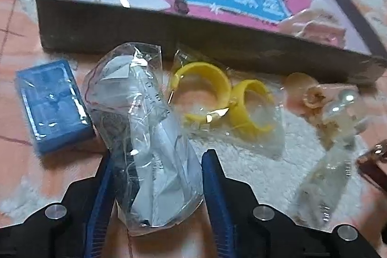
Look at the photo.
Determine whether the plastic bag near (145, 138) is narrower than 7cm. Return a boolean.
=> True
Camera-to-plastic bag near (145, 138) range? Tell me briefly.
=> That's 10.5cm.
